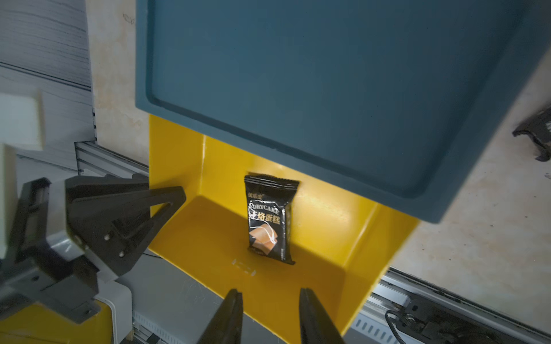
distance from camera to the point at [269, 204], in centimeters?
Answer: 18.5cm
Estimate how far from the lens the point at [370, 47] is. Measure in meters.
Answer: 0.082m
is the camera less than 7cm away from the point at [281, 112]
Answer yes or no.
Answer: no
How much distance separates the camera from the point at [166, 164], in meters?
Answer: 0.181m
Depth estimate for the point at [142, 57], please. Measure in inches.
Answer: 4.8in
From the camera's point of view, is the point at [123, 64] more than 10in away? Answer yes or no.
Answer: yes
